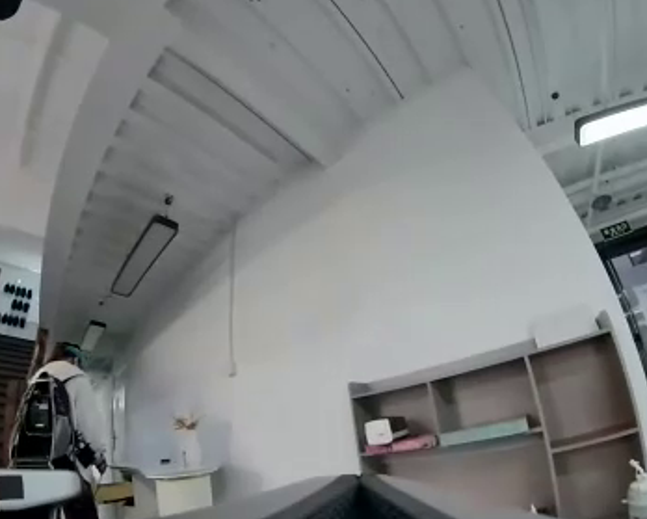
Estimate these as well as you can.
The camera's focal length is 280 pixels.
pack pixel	(484,432)
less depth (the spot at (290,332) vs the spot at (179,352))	spot at (290,332)
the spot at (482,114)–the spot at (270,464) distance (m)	2.08
